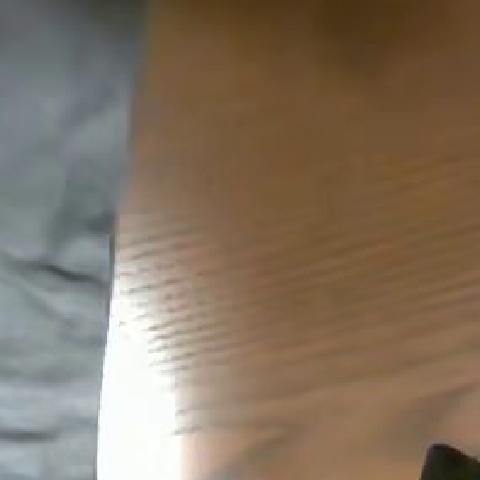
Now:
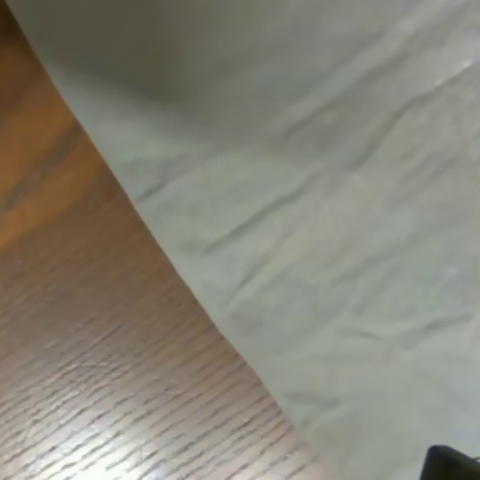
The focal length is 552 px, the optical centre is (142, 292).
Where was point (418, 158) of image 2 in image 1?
out of view
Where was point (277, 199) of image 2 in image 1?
out of view
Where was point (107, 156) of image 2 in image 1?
out of view
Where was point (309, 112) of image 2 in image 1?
out of view
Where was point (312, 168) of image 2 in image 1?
out of view
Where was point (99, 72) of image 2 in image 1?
out of view
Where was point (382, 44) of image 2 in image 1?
out of view
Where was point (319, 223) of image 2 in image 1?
out of view
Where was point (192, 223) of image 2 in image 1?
out of view
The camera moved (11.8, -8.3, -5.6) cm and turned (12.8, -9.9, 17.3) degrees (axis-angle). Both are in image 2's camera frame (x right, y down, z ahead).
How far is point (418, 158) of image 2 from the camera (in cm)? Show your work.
Match in image 1: out of view, so can't triangulate
Depth by eye: about 19.1 cm
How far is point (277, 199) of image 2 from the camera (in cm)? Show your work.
Match in image 1: out of view, so can't triangulate
Depth by eye: about 19.9 cm
